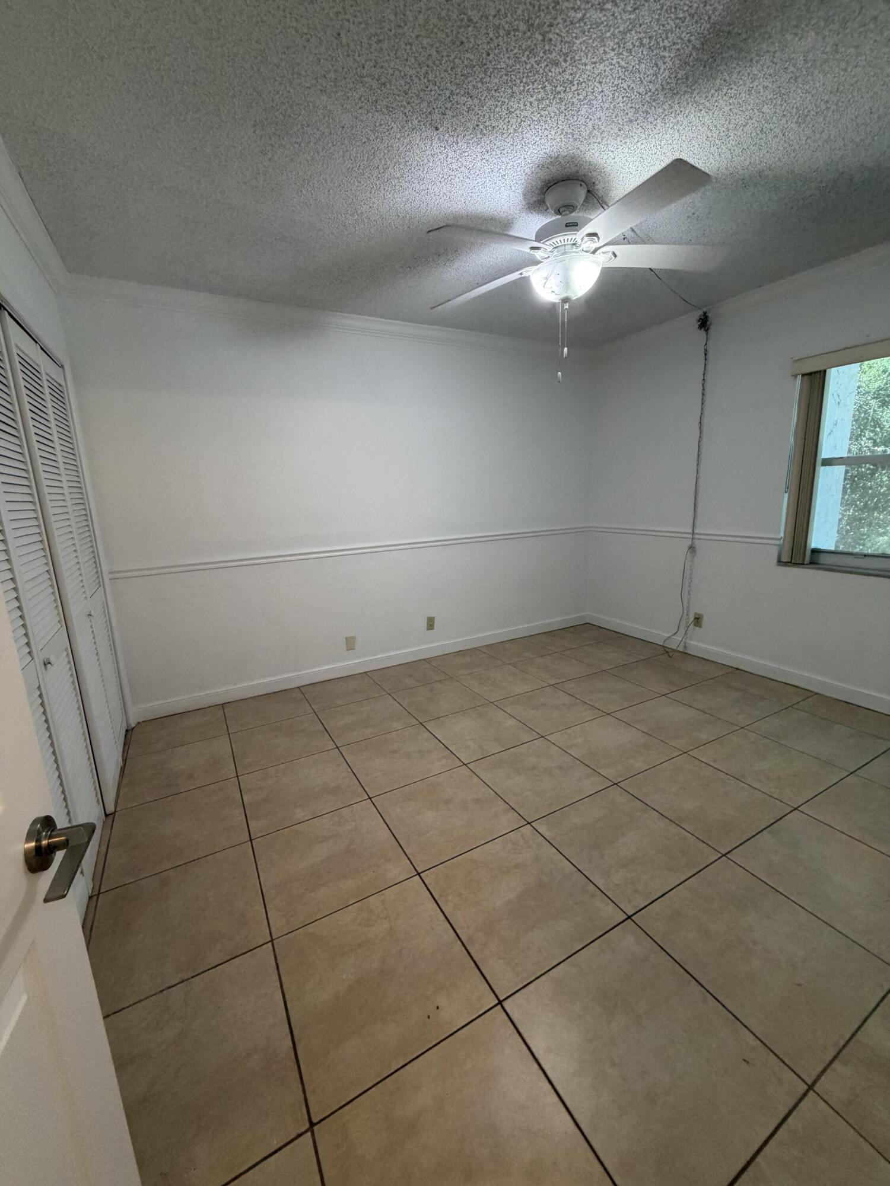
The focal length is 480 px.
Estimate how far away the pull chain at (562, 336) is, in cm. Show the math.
Opposite edges: (563, 300), (561, 382)
Physical size ≈ 34.4 cm
Size in pixels = √((563 - 561)² + (382 - 300)²) = 82 px
Distance = focal length × physical size / size in pixels = 480 × 34.4 / 82 = 201.4 cm
